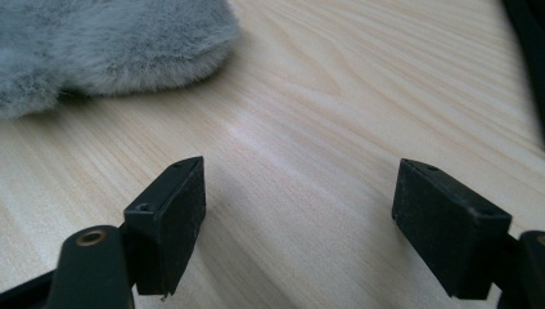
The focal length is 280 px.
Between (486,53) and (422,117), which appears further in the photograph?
(486,53)

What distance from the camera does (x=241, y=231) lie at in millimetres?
103

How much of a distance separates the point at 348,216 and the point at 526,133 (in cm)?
9.2

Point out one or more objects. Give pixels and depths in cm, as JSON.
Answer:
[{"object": "mitten", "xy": [108, 44], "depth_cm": 12.1}]

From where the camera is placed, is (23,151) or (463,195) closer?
(463,195)

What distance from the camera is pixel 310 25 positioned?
16.3cm

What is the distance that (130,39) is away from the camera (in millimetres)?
122

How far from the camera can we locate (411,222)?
79 millimetres

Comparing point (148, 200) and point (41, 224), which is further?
point (41, 224)

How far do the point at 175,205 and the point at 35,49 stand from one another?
0.370 ft

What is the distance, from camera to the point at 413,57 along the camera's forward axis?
14.9cm

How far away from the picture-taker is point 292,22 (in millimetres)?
163

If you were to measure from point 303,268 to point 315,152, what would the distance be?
4.7 cm

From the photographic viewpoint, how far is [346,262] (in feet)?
0.32

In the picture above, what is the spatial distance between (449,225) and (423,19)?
14.8 cm

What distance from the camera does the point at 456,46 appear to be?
0.502 ft

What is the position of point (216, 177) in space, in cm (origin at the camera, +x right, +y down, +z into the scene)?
(-2.3, 0.9, 11.4)

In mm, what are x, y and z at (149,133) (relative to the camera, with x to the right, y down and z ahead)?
(-55, -9, 125)
